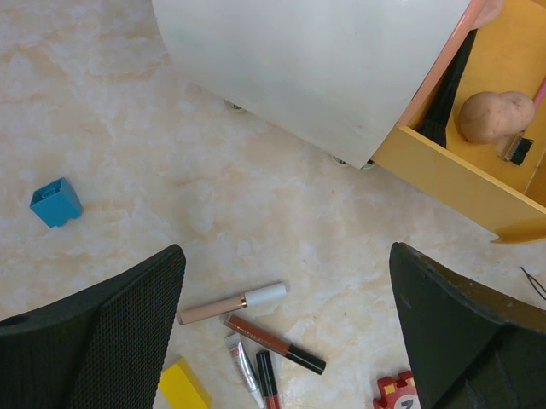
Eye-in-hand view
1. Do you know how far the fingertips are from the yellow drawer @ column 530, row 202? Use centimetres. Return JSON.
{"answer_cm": 15.8}
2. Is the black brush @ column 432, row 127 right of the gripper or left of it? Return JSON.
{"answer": "right"}
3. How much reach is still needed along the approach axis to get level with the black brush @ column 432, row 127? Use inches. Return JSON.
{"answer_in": 5.8}
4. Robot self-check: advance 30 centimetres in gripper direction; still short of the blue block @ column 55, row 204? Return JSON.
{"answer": false}
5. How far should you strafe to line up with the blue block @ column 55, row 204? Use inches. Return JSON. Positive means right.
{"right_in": -8.5}
